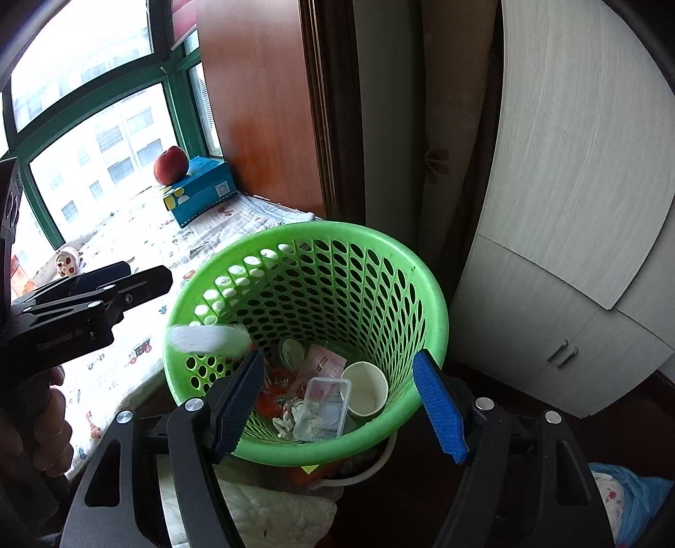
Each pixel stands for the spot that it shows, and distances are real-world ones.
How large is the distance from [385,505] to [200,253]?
2.548ft

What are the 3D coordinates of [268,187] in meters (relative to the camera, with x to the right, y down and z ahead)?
(-0.130, -0.189, 0.454)

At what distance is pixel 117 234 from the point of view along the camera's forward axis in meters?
0.54

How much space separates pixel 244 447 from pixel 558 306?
0.61 metres

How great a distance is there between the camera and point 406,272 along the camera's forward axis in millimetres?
264

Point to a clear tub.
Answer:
(323, 407)

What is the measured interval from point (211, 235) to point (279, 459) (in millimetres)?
404

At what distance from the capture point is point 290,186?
1.356 feet

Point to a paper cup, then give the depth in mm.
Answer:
[365,388], 335 mm

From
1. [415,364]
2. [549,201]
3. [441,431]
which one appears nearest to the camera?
[441,431]

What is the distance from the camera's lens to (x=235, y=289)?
31.4 centimetres

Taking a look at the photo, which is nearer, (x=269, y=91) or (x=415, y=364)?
(x=415, y=364)

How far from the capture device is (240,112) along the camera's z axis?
36.1 cm

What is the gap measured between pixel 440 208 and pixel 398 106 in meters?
0.29

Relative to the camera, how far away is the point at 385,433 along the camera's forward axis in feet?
0.49

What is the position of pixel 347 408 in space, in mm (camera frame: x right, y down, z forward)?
(13, 145, 287)

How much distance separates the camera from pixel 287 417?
0.30 meters

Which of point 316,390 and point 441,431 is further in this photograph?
point 316,390

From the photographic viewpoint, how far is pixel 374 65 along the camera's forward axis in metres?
0.30
